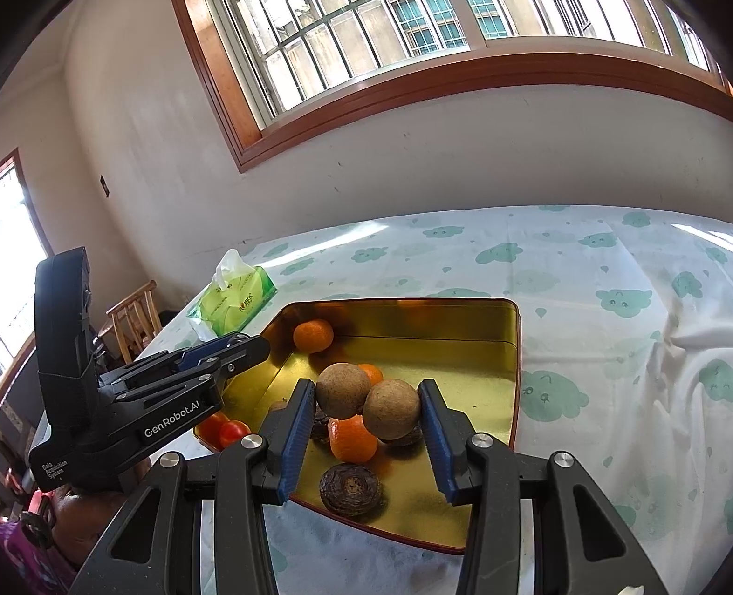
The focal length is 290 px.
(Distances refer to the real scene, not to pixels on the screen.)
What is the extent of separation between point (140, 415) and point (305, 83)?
102.9 cm

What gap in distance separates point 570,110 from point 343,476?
643 mm

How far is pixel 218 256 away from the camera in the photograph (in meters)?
1.214

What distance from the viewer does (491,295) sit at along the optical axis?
0.941ft

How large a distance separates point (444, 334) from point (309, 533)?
0.650 feet

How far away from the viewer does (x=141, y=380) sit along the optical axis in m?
0.147

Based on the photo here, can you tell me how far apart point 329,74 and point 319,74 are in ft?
0.127

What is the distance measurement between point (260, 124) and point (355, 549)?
1.052 m

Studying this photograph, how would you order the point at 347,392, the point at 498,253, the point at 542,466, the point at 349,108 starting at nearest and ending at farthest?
the point at 542,466 < the point at 347,392 < the point at 498,253 < the point at 349,108

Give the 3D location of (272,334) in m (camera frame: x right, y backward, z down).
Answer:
(-0.100, -0.292, 0.039)

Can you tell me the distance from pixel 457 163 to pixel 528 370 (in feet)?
1.601

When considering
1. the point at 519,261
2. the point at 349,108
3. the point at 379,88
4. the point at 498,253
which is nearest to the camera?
the point at 519,261

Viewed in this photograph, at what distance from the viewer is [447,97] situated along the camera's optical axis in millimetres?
457

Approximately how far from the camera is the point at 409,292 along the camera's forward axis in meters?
0.342

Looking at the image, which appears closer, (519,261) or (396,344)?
(396,344)

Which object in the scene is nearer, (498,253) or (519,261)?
(519,261)

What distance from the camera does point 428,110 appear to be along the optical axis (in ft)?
1.614

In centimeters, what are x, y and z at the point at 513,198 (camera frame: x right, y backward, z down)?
(30.7, -52.3, -21.3)

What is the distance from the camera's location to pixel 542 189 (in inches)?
18.80

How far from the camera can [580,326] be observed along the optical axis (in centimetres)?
20.8

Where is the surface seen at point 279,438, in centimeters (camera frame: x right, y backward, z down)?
(-2.6, -7.4, 4.1)

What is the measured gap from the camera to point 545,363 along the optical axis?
19.6cm

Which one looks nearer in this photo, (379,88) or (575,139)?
(575,139)
